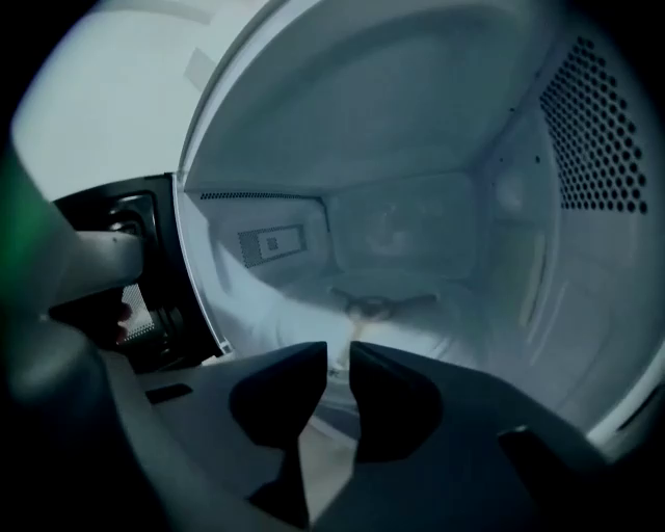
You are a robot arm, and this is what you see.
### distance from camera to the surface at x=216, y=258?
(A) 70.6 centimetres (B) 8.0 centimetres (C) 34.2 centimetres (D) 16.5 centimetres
(D) 16.5 centimetres

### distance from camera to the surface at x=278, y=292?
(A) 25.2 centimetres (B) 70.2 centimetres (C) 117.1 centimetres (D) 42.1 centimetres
(A) 25.2 centimetres

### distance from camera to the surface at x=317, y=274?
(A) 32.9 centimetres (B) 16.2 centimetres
(A) 32.9 centimetres

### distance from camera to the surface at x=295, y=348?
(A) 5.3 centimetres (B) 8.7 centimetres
(B) 8.7 centimetres

